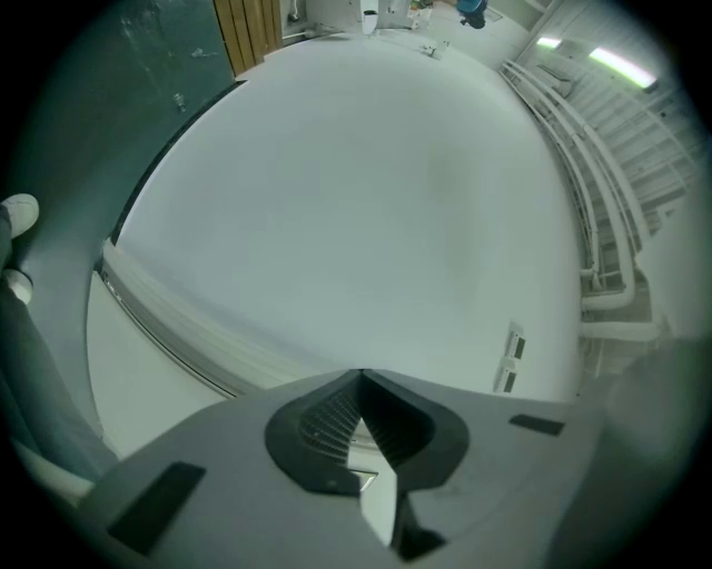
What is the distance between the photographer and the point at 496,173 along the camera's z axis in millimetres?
511

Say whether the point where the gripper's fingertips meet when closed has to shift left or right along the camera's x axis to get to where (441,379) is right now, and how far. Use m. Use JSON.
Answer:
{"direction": "right", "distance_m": 0.198}

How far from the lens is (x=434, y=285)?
1.272 ft

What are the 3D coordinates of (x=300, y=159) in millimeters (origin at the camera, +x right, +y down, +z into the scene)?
(-155, -349, 381)

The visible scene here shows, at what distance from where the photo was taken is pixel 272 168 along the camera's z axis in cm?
36.6

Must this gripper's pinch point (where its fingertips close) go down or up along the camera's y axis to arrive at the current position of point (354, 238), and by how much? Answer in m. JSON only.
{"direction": "up", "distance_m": 0.164}

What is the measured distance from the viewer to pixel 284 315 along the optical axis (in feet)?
1.075

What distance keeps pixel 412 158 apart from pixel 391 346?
0.549 m

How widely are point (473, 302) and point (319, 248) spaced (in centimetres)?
41.7

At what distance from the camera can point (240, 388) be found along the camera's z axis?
0.284 meters

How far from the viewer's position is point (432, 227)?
1.341 feet

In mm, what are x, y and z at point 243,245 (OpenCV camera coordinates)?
(-259, -95, 331)

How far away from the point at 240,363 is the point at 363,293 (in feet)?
0.992

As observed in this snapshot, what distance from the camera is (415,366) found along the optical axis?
35.5 centimetres

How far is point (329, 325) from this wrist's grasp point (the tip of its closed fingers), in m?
0.240

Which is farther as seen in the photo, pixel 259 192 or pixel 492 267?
pixel 492 267

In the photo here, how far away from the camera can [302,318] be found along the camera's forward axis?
0.333 m

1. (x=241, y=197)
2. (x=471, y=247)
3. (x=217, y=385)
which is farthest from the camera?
(x=471, y=247)

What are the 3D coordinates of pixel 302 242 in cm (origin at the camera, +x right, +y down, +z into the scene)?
(-12.2, -9.7, 35.2)

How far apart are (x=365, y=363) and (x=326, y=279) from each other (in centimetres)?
19.8

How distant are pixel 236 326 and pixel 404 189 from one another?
53.1 cm

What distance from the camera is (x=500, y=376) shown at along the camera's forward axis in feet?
1.286

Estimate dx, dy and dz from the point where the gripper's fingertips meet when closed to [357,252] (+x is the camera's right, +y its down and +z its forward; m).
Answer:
(-0.008, -0.129, 0.258)

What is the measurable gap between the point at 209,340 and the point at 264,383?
15.4 centimetres

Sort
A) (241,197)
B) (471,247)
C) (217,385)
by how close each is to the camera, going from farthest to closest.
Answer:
(471,247), (241,197), (217,385)
